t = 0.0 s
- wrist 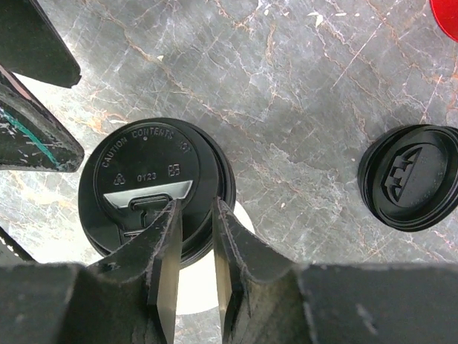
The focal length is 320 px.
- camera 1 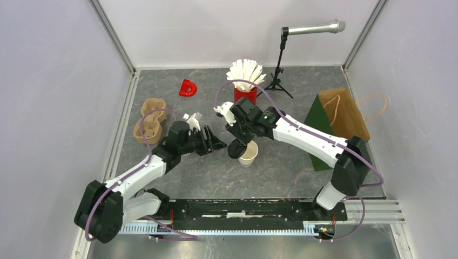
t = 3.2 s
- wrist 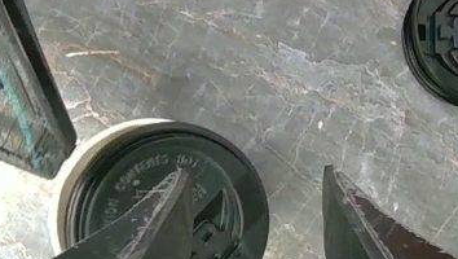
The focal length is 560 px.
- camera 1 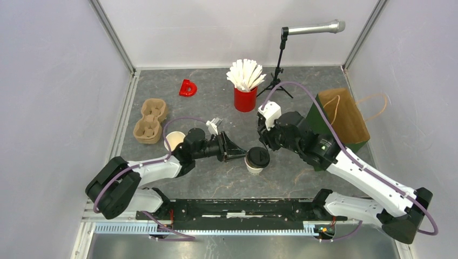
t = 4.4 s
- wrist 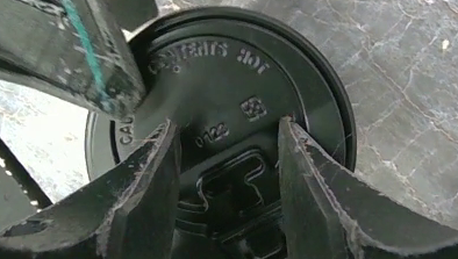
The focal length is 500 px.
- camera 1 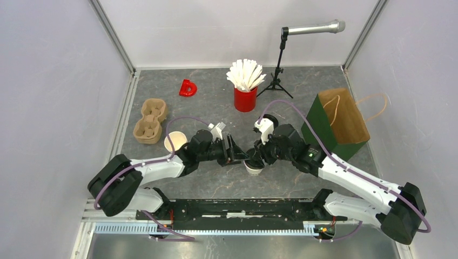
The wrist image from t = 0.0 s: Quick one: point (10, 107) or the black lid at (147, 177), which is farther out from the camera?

The black lid at (147, 177)

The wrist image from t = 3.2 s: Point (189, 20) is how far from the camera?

Approx. 37.1 cm

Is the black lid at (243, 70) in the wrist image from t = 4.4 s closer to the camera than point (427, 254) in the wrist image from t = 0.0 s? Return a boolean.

True

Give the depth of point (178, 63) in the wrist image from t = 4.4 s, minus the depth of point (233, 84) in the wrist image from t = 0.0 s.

-10.0 cm

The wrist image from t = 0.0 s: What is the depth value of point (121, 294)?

Approx. 4.4 cm

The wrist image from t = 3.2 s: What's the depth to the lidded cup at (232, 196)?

Approx. 24.7 cm

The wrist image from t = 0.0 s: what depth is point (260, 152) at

Approx. 28.6 cm

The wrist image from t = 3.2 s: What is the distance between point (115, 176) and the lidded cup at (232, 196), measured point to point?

Approx. 5.1 cm

